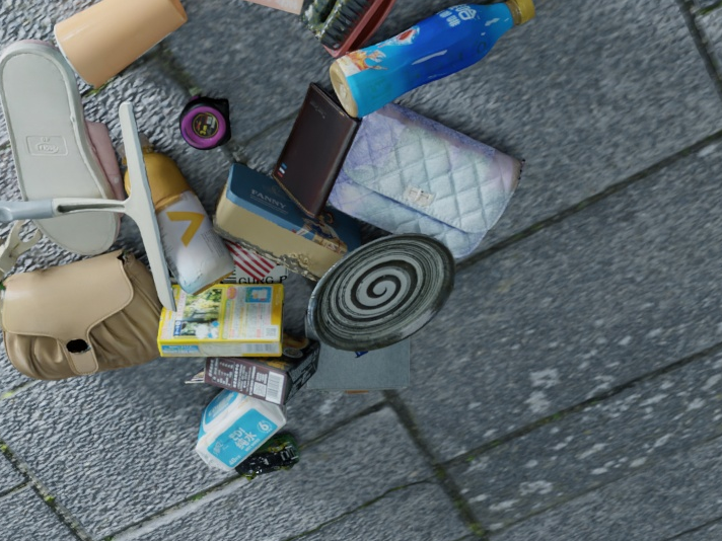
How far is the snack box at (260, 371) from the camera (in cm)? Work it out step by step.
Edges: (186, 382), (319, 344)
Actual size ~ 16.4 cm
Size in pixels = sqrt((319 - 186)**2 + (382 - 344)**2) = 138 px
Focal length ~ 930 px
Distance from the camera = focal length * actual size / size in pixels = 930 * 16.4 / 138 = 110.5 cm
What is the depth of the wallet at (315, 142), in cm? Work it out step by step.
Edges: (337, 98), (293, 200)
Actual size ~ 12.1 cm
Size in pixels = sqrt((337 - 293)**2 + (200 - 98)**2) = 111 px
Distance from the camera = focal length * actual size / size in pixels = 930 * 12.1 / 111 = 101.4 cm
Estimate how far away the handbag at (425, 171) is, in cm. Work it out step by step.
Edges: (349, 150), (502, 215)
Actual size ~ 18.4 cm
Size in pixels = sqrt((502 - 349)**2 + (215 - 150)**2) = 166 px
Distance from the camera = focal length * actual size / size in pixels = 930 * 18.4 / 166 = 103.1 cm
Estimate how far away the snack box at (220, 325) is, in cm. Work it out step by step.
Edges: (159, 321), (282, 321)
Actual size ~ 14.1 cm
Size in pixels = 282 - 159 = 123 px
Distance from the camera = focal length * actual size / size in pixels = 930 * 14.1 / 123 = 106.6 cm
